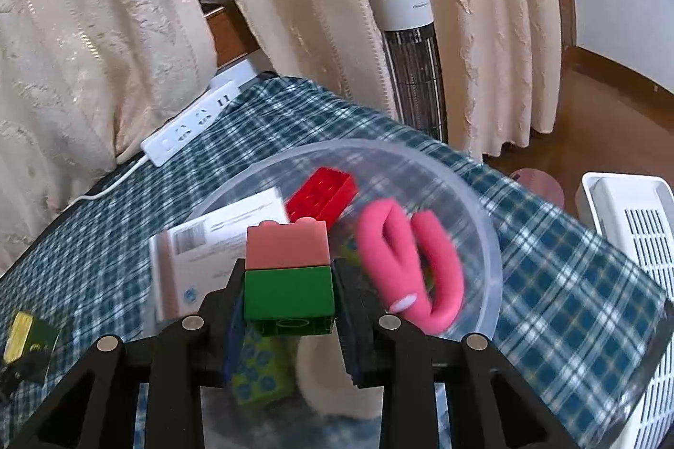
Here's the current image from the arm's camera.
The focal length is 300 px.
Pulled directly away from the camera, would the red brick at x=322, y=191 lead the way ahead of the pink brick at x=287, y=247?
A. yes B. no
A.
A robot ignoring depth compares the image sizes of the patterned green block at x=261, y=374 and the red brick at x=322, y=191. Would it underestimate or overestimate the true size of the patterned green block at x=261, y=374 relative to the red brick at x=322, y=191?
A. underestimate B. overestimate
B.
